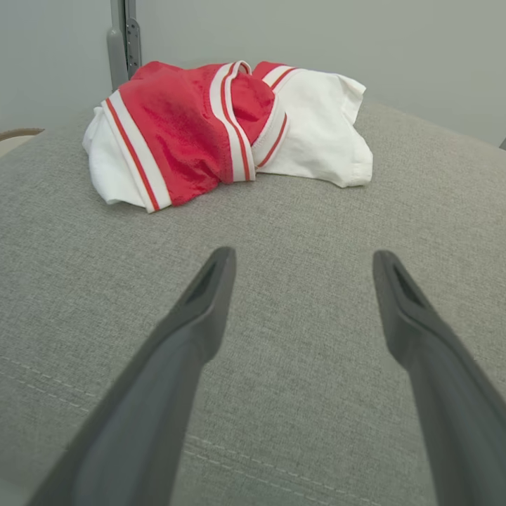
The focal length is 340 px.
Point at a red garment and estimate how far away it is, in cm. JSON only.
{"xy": [195, 118], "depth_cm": 23.7}
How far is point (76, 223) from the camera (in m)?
0.223
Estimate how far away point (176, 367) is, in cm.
6.9
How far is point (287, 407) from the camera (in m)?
0.185
